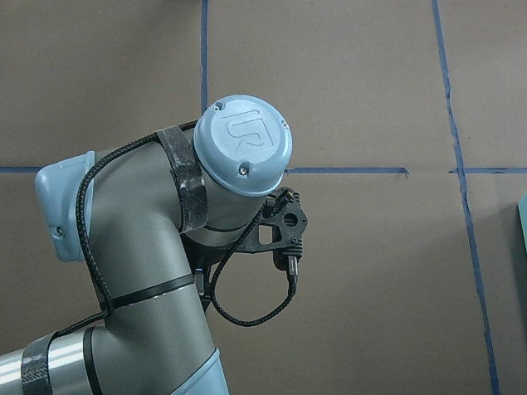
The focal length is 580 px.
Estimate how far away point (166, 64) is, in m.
0.972
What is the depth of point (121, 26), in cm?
99.2
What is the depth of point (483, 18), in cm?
100.7
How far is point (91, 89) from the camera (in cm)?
94.6
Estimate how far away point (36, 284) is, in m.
0.829
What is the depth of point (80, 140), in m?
0.917
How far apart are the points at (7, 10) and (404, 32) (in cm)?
67.9
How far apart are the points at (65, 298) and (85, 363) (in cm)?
42.3
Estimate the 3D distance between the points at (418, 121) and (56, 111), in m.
0.581
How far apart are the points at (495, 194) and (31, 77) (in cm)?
75.9
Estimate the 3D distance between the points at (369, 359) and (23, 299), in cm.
49.0
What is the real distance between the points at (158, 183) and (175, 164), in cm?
1.9
